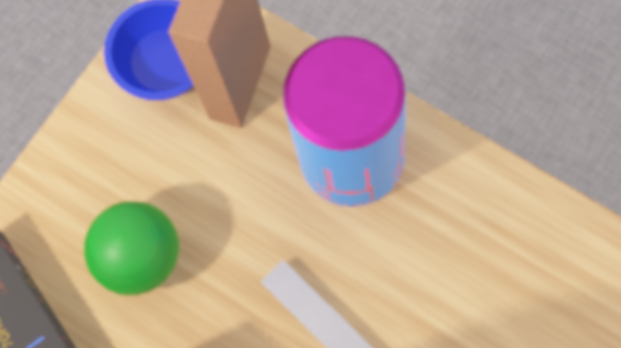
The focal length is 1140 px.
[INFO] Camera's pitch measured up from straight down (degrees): 17
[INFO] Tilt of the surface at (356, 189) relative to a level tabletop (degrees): 90
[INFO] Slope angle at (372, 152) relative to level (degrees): 89
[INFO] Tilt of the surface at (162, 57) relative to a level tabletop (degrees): 0
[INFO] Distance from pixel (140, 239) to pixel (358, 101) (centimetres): 16
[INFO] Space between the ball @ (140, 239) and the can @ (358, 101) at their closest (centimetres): 8
